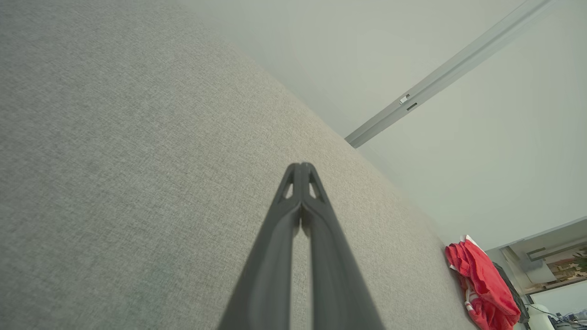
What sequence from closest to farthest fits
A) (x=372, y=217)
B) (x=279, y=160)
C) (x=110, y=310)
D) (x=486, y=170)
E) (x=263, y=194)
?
1. (x=110, y=310)
2. (x=263, y=194)
3. (x=279, y=160)
4. (x=372, y=217)
5. (x=486, y=170)

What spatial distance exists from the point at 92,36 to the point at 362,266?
38.4cm

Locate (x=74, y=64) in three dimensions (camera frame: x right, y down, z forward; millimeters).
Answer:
(-186, -78, 177)

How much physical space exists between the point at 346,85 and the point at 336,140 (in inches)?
13.38

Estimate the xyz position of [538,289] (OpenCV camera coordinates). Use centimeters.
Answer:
(330.9, 181.7, 281.1)

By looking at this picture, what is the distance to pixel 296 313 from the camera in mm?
189

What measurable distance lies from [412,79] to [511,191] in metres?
0.672

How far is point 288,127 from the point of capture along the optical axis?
0.340 m

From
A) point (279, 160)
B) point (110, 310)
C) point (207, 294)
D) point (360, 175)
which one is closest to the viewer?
point (110, 310)

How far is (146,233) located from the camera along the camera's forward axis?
0.150 m

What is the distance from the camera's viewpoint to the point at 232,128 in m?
0.255

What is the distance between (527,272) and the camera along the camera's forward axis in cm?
295.9

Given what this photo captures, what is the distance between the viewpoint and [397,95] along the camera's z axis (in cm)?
70.7

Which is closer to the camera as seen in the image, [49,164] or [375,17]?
[49,164]

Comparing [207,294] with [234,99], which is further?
[234,99]

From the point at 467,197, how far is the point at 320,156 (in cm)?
90.7

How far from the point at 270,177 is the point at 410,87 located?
0.627 meters

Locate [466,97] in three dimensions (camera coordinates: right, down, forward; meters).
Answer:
(0.538, -0.187, 0.687)

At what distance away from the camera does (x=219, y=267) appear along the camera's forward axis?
170 mm

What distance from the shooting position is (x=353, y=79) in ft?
2.276

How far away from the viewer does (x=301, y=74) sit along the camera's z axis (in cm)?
70.6

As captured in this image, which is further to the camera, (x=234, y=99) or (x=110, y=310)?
(x=234, y=99)

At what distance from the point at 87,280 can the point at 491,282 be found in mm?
614
